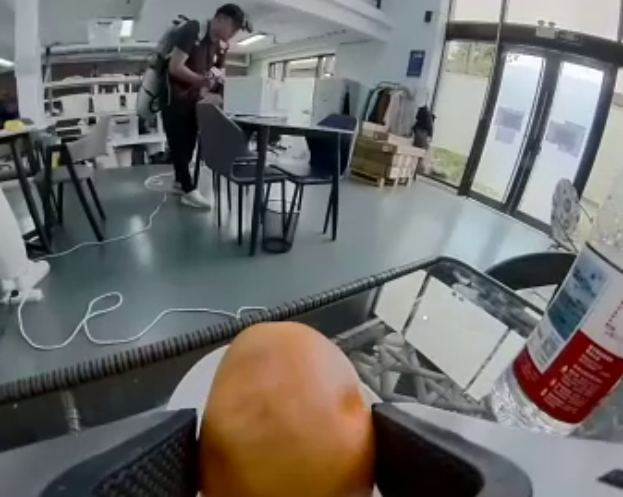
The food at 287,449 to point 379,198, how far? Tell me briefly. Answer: Looks like 315 centimetres.
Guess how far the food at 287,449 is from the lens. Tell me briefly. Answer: About 9 centimetres.
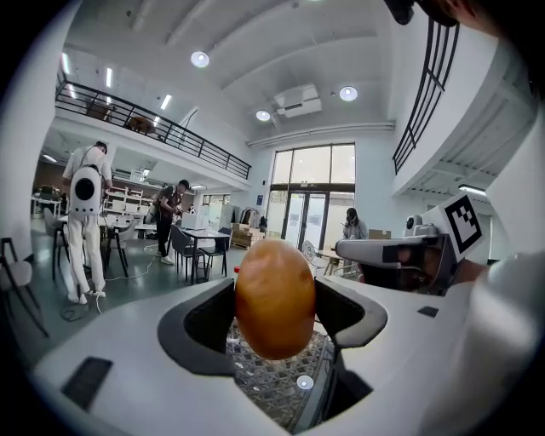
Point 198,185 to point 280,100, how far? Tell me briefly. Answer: Looks like 505 centimetres.
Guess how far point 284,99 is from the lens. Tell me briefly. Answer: About 337 centimetres.
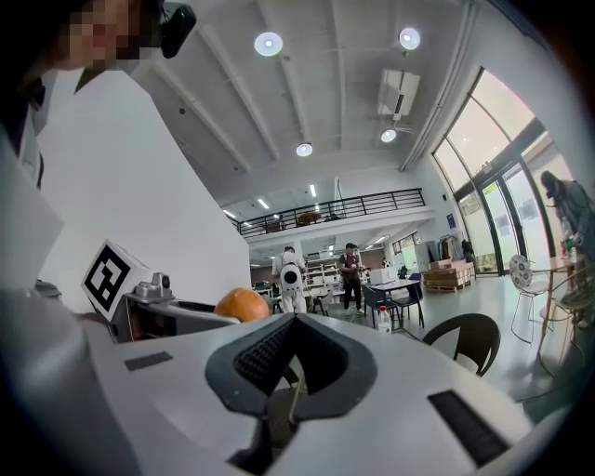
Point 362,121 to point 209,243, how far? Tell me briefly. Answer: Looks like 581 centimetres.
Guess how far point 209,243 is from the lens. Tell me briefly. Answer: About 202 centimetres.
